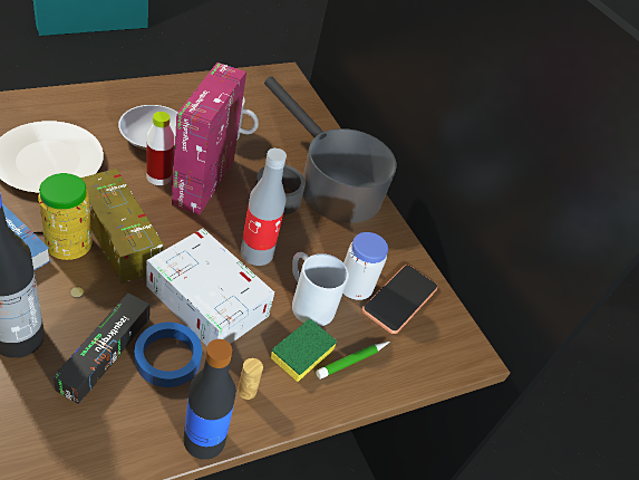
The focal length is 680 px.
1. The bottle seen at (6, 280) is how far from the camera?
0.848m
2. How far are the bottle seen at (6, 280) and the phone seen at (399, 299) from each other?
0.647m
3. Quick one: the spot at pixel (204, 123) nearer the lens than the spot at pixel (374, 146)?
Yes
